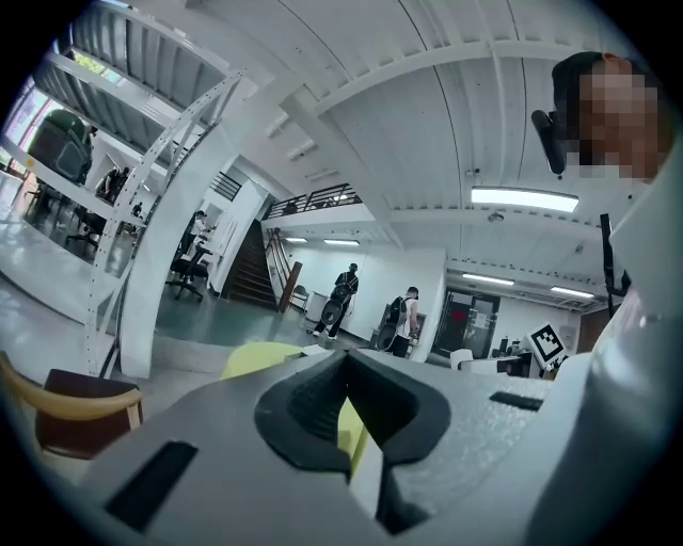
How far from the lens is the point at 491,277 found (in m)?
2.835

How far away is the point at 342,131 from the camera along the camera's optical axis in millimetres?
1609

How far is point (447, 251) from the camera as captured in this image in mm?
3419

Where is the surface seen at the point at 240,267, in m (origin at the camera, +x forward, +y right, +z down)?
(3.736, -2.633, -0.108)

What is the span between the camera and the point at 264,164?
614.5cm

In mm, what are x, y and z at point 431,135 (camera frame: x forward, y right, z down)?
(1279, 935, -1438)

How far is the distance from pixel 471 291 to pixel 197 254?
279.37 inches

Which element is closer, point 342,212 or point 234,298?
point 234,298

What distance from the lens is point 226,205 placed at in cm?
533.0

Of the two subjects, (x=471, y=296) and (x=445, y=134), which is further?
(x=471, y=296)

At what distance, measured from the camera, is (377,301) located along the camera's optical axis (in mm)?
3790

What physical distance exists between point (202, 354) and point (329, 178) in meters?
8.445

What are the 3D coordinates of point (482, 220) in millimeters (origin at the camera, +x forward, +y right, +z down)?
(1885, 2061, -758)

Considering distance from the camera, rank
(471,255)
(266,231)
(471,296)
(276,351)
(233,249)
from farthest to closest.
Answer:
(266,231) → (471,296) → (471,255) → (233,249) → (276,351)

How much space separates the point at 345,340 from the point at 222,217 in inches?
203.96

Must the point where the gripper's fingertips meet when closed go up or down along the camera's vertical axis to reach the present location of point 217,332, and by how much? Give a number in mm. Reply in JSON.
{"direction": "down", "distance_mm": 606}

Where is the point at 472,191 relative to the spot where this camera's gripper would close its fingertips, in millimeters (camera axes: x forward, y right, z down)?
(1197, 1328, -885)

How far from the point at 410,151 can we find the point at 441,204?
3.359 ft

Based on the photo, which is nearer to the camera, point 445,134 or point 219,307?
point 445,134

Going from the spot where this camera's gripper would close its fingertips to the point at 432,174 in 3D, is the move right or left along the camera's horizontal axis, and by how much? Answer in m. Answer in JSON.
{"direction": "right", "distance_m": 1.156}

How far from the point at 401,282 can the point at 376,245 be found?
4.207 ft

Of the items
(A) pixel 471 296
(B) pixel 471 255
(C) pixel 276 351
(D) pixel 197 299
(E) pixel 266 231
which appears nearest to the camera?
(C) pixel 276 351

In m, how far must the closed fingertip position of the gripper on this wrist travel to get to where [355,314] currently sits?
4.024

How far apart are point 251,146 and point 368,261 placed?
7.046 m

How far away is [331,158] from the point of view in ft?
5.960

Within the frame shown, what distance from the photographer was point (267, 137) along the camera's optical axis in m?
5.699

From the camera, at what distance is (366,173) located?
7.033ft
